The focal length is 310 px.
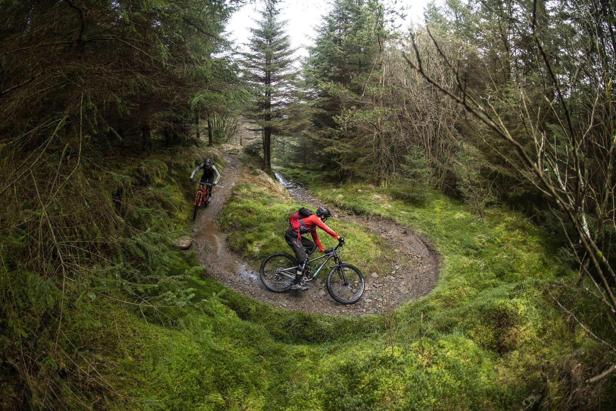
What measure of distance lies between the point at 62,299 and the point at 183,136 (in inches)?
508

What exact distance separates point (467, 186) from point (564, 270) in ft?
16.8

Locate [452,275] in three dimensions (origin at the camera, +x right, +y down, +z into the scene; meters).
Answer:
(4.45, 2.16, 9.42)

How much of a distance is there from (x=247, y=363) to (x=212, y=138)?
2332cm

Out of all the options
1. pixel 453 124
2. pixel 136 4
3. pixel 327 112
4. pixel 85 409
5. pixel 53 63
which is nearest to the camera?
pixel 85 409

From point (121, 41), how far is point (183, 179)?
756cm

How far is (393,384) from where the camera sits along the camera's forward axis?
15.1 ft

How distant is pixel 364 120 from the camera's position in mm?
16734

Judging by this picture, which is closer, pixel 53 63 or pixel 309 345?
pixel 53 63

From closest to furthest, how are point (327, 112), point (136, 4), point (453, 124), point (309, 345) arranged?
point (136, 4) < point (309, 345) < point (453, 124) < point (327, 112)

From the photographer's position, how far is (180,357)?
4.50 meters

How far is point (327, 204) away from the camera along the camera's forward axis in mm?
16953

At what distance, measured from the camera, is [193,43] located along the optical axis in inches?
327

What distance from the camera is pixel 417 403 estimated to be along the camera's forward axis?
14.3 ft

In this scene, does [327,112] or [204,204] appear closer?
[204,204]

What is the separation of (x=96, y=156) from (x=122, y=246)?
145cm

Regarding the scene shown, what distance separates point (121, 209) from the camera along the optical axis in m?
4.73

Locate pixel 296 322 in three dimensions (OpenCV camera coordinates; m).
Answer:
(-0.27, 2.71, 7.06)

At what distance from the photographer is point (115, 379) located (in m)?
3.69

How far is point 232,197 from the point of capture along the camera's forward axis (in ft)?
42.4

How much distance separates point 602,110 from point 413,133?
1359 cm

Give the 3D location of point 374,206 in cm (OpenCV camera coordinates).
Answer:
(322, 4, 1492)

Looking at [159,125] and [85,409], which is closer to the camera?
[85,409]
